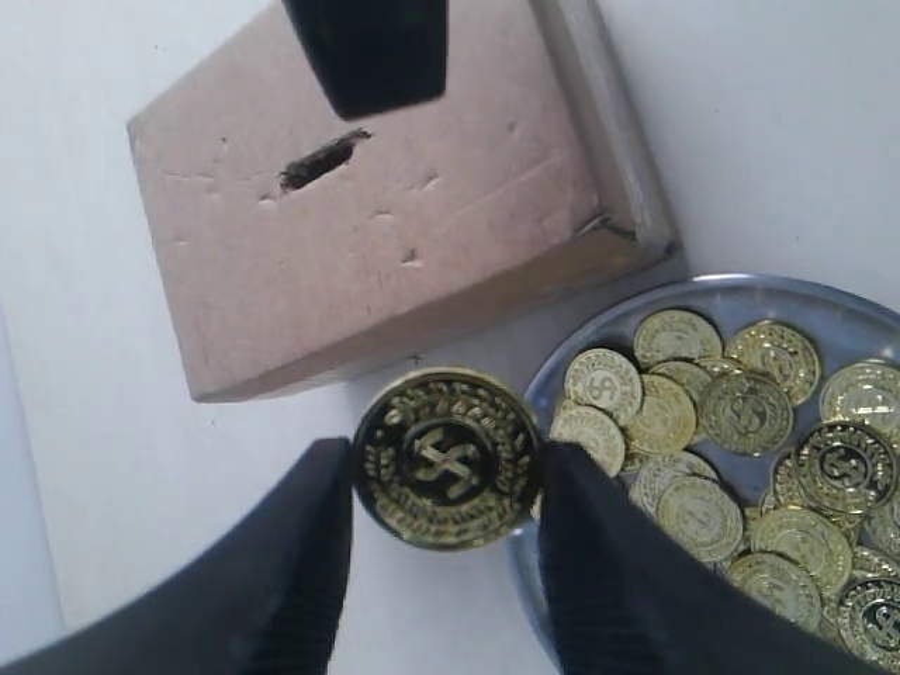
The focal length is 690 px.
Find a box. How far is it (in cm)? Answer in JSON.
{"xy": [464, 210], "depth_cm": 22.2}
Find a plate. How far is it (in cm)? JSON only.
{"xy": [851, 329], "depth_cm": 25.4}
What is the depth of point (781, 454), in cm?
26.9
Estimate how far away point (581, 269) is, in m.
0.252
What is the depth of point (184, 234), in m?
0.294
